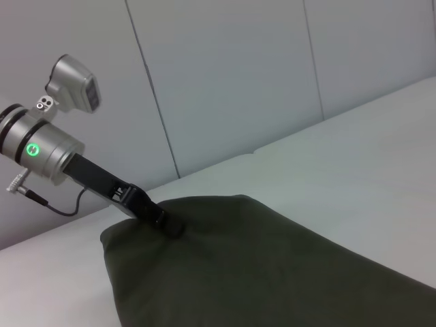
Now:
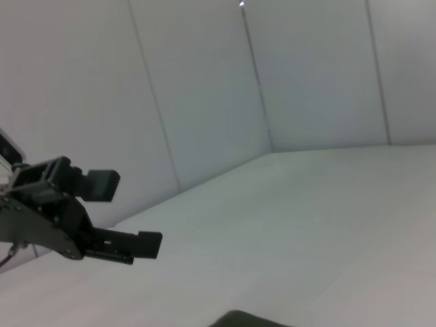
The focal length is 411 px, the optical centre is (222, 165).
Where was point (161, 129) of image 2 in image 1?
[307, 46]
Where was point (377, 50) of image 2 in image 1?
out of view
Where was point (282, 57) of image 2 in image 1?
out of view
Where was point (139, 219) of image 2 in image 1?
[280, 147]
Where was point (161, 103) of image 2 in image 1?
[310, 16]
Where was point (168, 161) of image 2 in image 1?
[312, 84]
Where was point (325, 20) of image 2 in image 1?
out of view
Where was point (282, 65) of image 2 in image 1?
out of view
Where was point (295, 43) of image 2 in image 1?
out of view
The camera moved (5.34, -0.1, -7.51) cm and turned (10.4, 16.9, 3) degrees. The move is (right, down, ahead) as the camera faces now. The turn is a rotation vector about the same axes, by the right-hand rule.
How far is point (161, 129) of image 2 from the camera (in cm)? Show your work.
Same point in image 1: (307, 46)
Lens distortion: small
With the camera's turn undone = (307, 46) rotated by (-10.4, -16.9, -3) degrees = (179, 124)
Disparity in x = 179 - 161 = 18 px
Pixels from centre = 179 - 222 = -43 px
Depth = (focal length * move right - pixels from centre * move ahead) / disparity = (411 * 5.34 - (-43) * (-7.51)) / 18 = (2194.74 - 322.93) / 18 = 1871.81 / 18 = 104.0 cm
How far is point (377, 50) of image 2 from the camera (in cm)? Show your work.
Same point in image 1: out of view, so can't triangulate
Estimated depth ≈ 97.8 cm
